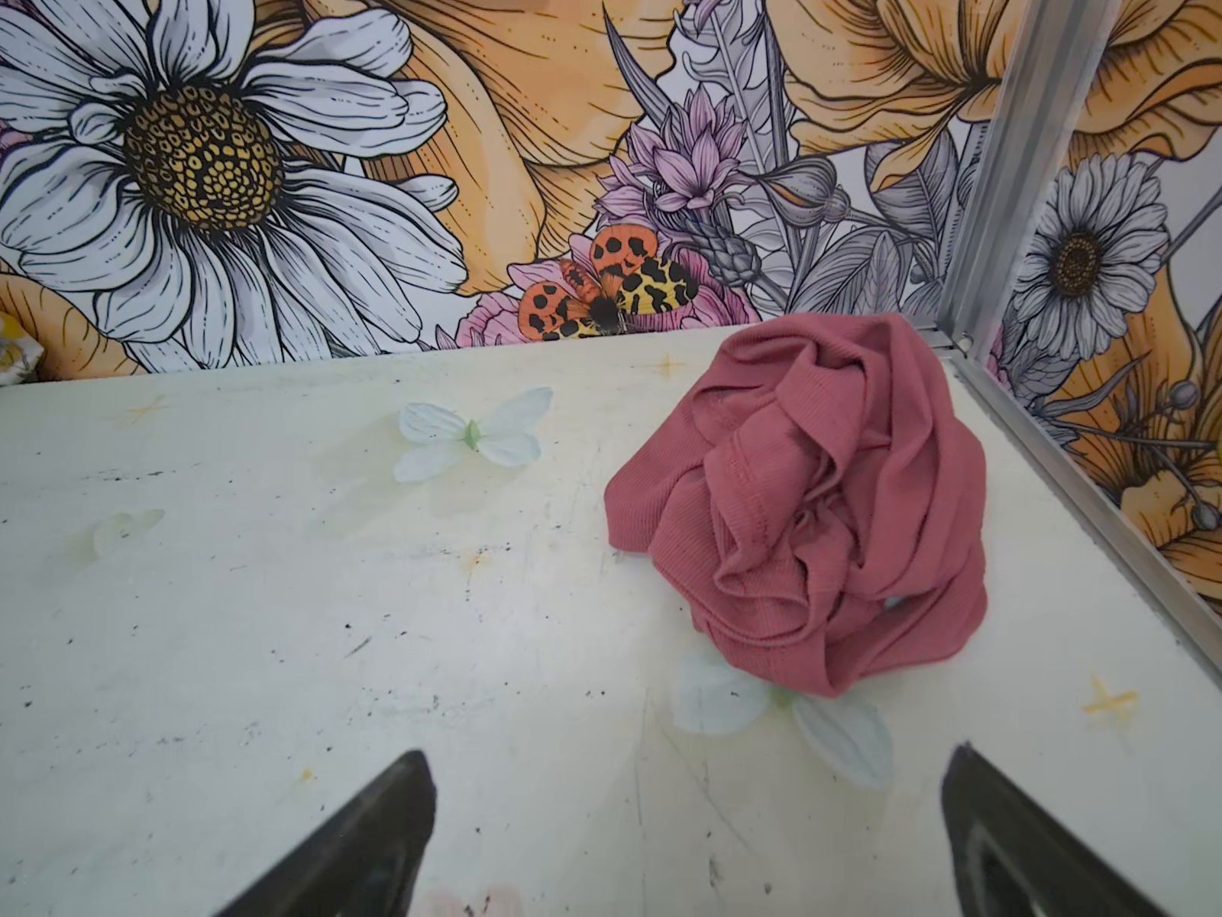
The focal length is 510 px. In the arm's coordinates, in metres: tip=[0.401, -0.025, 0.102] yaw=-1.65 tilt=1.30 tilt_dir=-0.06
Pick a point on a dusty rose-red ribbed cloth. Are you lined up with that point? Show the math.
Dusty rose-red ribbed cloth: at (809, 509)
Spot straight below the gripper: (694, 905)
Offset right in the picture ≈ 0.049 m
Offset up in the picture ≈ 0.108 m
Picture right, in the arm's axes = (cos(yaw), sin(yaw)) = (cos(-1.65), sin(-1.65)) = (-0.079, -0.997)
Picture up, in the arm's axes = (-sin(yaw), cos(yaw)) = (0.997, -0.079)
Move = offset right × picture right + offset up × picture up = 0.049 × (-0.079, -0.997) + 0.108 × (0.997, -0.079) = (0.104, -0.057) m
Goal = tip + move = (0.401, -0.025) + (0.104, -0.057) = (0.505, -0.082) m
Length of the move = √(0.104² + (-0.057)²) = 0.119 m
Lined up (within 0.02 m)? 0.119 ≥ 0.02, so no
